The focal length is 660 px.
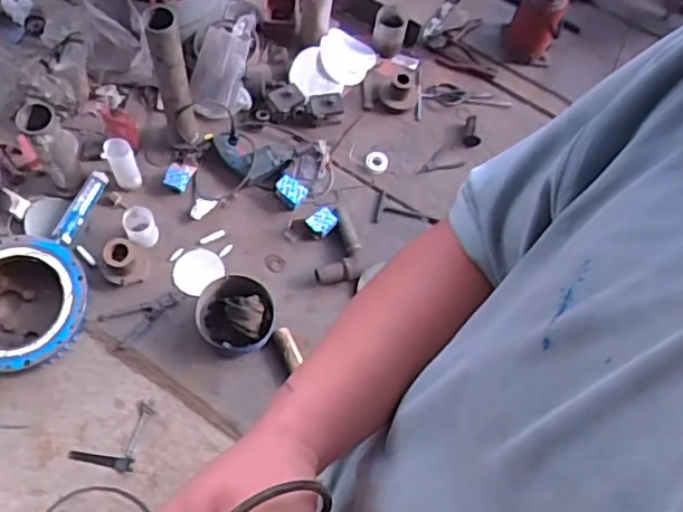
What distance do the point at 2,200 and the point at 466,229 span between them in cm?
181.2

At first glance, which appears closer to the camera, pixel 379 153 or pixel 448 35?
pixel 379 153

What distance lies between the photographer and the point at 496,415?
0.32m

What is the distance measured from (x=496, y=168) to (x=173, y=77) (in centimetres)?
149.9

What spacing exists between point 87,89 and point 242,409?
120.1 cm

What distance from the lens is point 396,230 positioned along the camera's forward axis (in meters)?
2.01

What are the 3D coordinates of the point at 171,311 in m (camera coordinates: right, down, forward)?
(-0.473, 0.154, 1.795)

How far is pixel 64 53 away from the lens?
2.14 m

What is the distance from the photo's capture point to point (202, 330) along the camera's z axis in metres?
1.77

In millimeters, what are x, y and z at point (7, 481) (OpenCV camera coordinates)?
(-825, 555, 1538)

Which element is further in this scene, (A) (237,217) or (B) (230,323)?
(A) (237,217)

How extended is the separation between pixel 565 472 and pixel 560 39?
2.37 m

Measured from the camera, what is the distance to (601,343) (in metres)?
0.28

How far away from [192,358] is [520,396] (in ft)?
5.02

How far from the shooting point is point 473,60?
237.2 centimetres

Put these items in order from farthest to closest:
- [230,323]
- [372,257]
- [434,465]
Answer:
[372,257]
[230,323]
[434,465]

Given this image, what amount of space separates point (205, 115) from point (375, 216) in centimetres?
65.6

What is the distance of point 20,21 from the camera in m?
2.39

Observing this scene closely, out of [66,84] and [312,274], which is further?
[66,84]

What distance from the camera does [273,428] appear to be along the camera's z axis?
1.258ft

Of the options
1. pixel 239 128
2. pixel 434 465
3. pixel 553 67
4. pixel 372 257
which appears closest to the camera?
pixel 434 465

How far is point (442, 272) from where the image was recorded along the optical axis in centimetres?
47.6

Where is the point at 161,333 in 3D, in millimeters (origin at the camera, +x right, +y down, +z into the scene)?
(-494, 213, 1768)
